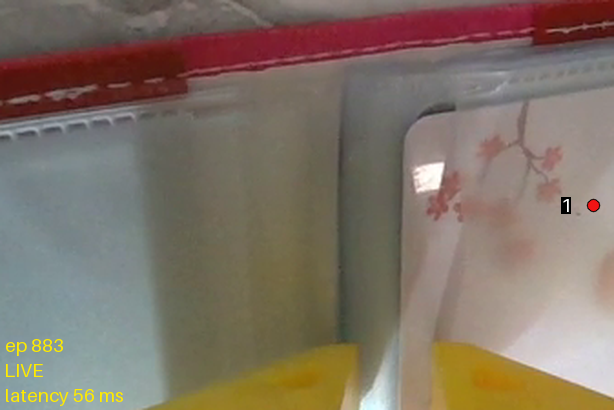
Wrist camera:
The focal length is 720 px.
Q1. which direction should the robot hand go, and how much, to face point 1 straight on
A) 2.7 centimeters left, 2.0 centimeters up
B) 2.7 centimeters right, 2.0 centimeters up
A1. B

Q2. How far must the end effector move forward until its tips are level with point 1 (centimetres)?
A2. 1.2 centimeters

